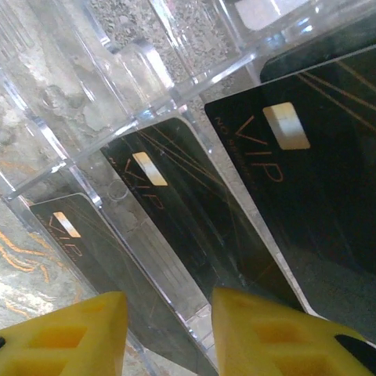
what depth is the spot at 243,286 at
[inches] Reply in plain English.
The spot at 243,286 has a depth from the camera of 3.5 inches.

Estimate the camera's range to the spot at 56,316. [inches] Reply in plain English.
The spot at 56,316 has a depth from the camera of 2.8 inches.

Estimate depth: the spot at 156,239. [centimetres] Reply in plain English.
In this image, the depth of the spot at 156,239 is roughly 13.6 centimetres.

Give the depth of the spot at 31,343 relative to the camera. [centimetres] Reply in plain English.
Measured from the camera, the spot at 31,343 is 6.2 centimetres away.

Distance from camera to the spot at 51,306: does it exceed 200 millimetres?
nope

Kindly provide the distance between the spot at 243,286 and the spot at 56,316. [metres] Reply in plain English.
The estimated distance from the spot at 56,316 to the spot at 243,286 is 0.051 metres.

